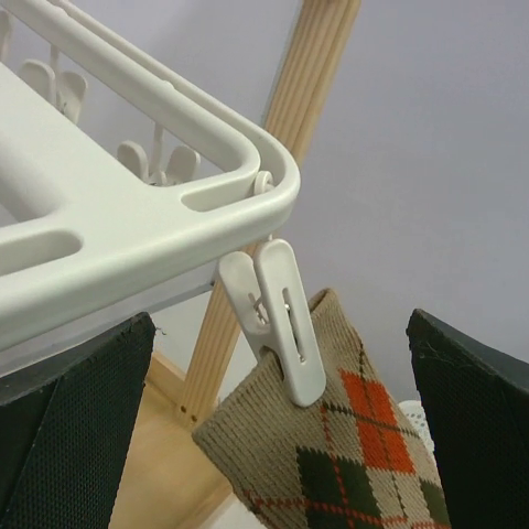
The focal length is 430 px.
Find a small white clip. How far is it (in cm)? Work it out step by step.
Pixel: (261, 283)
Opposite edges: (254, 257), (304, 405)
Size in pixels = √((304 − 254)² + (405 − 257)²) = 156 px
Physical size ≈ 5.2 cm
Distance = focal length × physical size / size in pixels = 430 × 5.2 / 156 = 14.3 cm
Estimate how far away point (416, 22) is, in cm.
69.4
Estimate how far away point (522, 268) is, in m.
0.70
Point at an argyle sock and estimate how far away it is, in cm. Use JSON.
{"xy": [343, 462], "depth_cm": 14.6}
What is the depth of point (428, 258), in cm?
77.1
